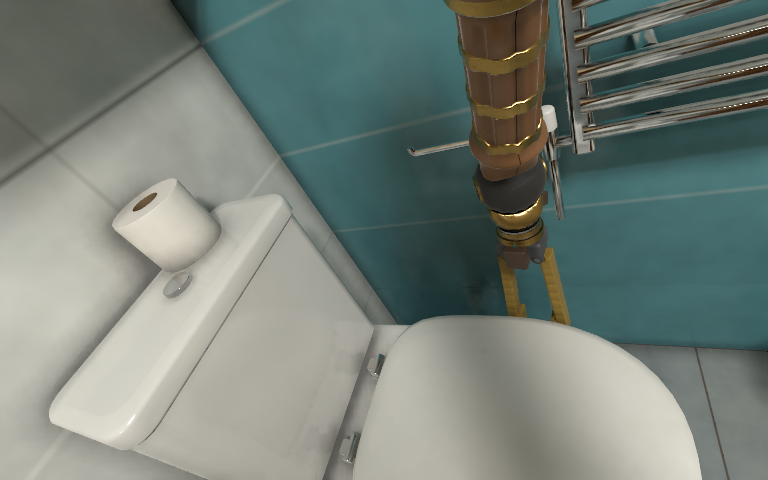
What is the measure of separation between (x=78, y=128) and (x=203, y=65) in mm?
260

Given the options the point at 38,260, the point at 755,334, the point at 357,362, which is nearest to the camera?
the point at 38,260

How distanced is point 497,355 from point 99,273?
61.0 centimetres

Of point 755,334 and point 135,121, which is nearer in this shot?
point 135,121

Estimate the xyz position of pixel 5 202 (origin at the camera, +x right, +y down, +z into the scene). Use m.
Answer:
(-0.448, -0.044, 0.442)

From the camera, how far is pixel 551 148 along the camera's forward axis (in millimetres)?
544

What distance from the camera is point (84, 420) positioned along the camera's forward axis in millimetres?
399

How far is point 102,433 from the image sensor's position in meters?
0.375

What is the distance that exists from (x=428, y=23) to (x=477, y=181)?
251mm

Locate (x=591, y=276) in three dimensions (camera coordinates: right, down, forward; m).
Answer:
(0.466, 0.082, 0.837)

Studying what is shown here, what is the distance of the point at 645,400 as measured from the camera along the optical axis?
0.493 meters

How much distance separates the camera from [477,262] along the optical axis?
36.02 inches

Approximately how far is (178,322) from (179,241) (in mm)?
124

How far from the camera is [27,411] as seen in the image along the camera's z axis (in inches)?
17.53

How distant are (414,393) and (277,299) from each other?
279 mm

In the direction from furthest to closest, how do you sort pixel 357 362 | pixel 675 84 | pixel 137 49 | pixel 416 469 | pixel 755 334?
pixel 755 334
pixel 357 362
pixel 137 49
pixel 416 469
pixel 675 84

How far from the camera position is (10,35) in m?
0.456

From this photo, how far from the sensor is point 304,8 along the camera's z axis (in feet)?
1.919

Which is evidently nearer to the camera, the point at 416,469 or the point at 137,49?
the point at 416,469

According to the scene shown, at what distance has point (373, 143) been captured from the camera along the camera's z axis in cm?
74.0

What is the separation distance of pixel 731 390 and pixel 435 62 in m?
0.953

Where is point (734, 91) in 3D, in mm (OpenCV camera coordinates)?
(471, -200, 502)

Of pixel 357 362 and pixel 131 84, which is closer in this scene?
pixel 131 84
